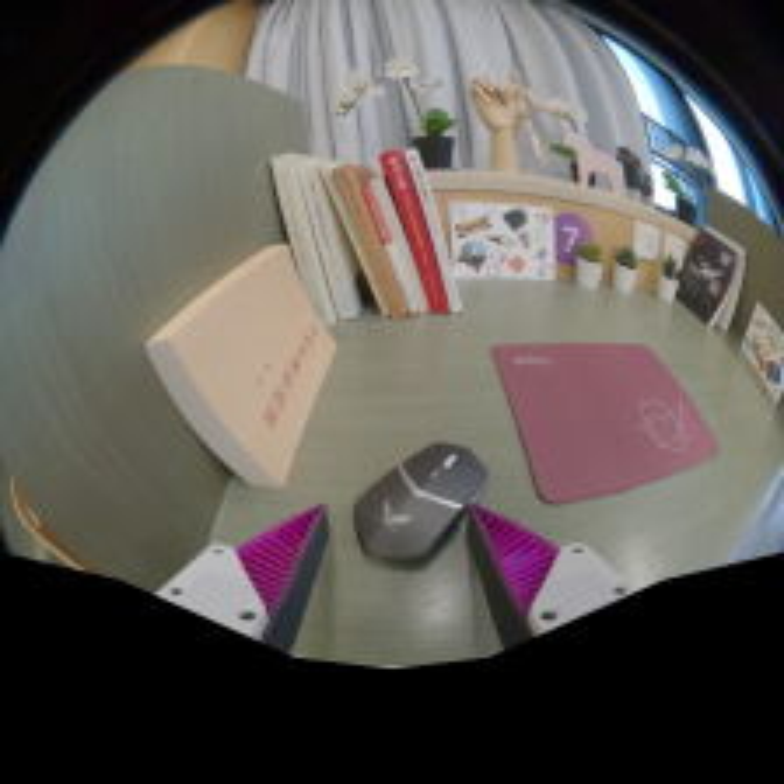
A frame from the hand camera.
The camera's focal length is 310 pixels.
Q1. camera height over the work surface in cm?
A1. 20.3 centimeters.

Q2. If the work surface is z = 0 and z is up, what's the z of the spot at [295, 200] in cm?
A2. 19.6 centimeters.

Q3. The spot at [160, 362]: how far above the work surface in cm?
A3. 13.4 centimeters.

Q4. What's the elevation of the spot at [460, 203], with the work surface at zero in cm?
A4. 14.7 centimeters.

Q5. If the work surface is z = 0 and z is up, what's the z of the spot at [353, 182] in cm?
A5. 20.5 centimeters.

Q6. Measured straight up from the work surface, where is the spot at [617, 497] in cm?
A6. 0.0 centimeters.

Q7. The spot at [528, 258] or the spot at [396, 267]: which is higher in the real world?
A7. The spot at [396, 267].

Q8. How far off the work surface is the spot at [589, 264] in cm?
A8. 5.1 centimeters.

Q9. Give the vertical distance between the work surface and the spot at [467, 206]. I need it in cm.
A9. 14.1 centimeters.

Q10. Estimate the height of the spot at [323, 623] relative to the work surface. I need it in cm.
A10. 0.0 centimeters.

